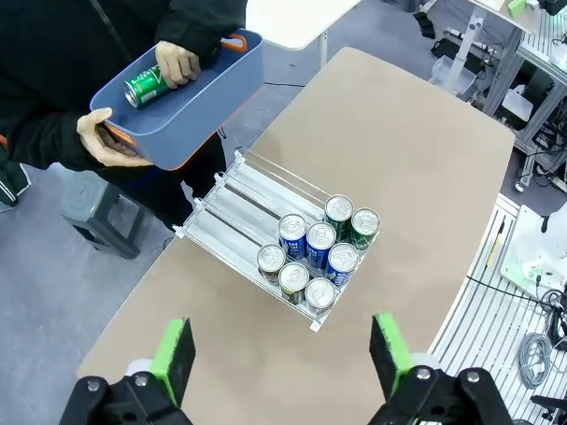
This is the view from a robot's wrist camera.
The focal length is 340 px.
Seen from the camera, of the surface at (69, 193) and the green can at (148, 84) the further one is the surface at (69, 193).
The extra depth of the surface at (252, 116) over the surface at (84, 415) is 1.96 meters.
The distance between the lens and the surface at (523, 174) is 1.61 meters.
A string stretched from the green can at (148, 84) to the surface at (252, 116) would measure 1.56 meters.
The depth of the surface at (564, 146) is 1.44 meters.
Relative to the camera, the surface at (84, 231) sits at a depth of 1.53 meters.
